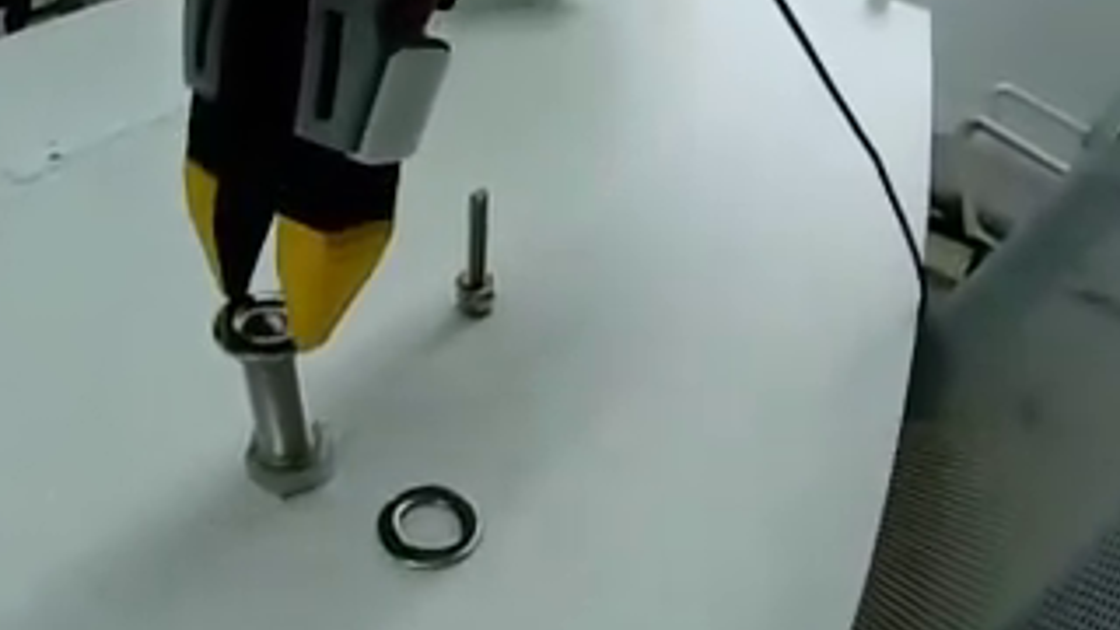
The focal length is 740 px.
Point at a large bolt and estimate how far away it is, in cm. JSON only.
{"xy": [281, 435], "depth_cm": 25.0}
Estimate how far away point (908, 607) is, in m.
0.234
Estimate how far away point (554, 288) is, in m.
0.379
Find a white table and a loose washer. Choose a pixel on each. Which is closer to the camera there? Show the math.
White table: at (8, 299), depth: about 35.6 cm
Loose washer: at (432, 530), depth: about 25.5 cm
Comparison: 25.5 < 35.6
Closer: loose washer
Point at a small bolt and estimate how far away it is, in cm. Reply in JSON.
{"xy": [477, 274], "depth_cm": 35.0}
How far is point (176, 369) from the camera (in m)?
0.317
